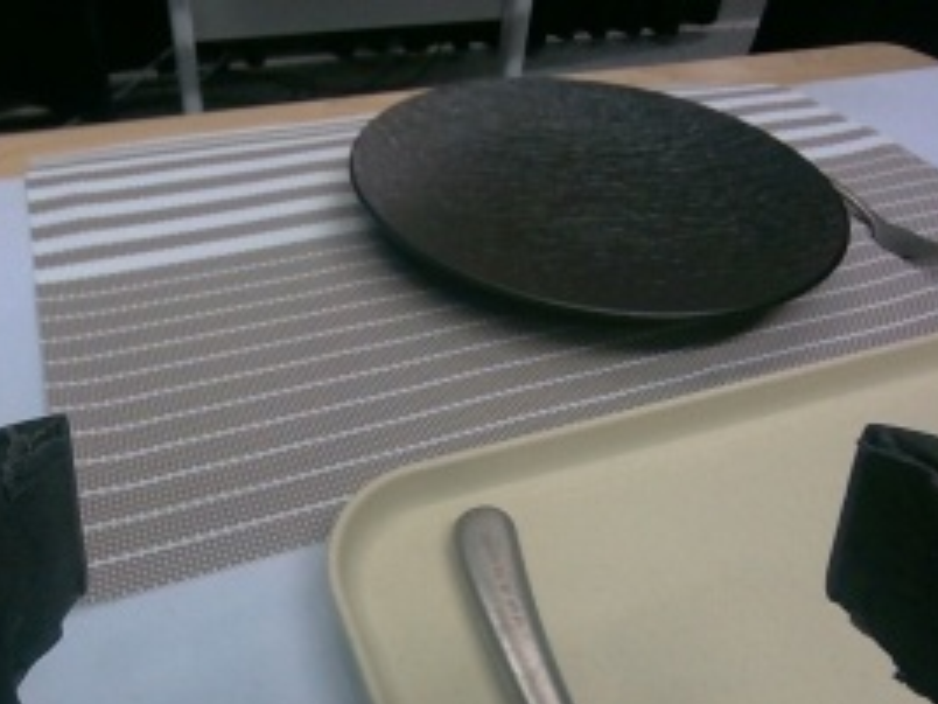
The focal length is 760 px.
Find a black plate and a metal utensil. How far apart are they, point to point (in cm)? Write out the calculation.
Black plate: at (593, 197), depth ≈ 34.3 cm
Metal utensil: at (491, 555), depth ≈ 20.0 cm
Difference across the image ≈ 15.1 cm
Depth difference = 34.3 - 20.0 = 14.3 cm
Total distance = √(difference across the image² + depth difference²) = √(15.1² + 14.3²) = 20.8 cm
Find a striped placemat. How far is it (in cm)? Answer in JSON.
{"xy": [267, 369], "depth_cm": 26.2}
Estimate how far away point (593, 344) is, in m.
0.278
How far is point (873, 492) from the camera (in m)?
0.082
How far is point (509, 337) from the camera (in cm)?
28.0
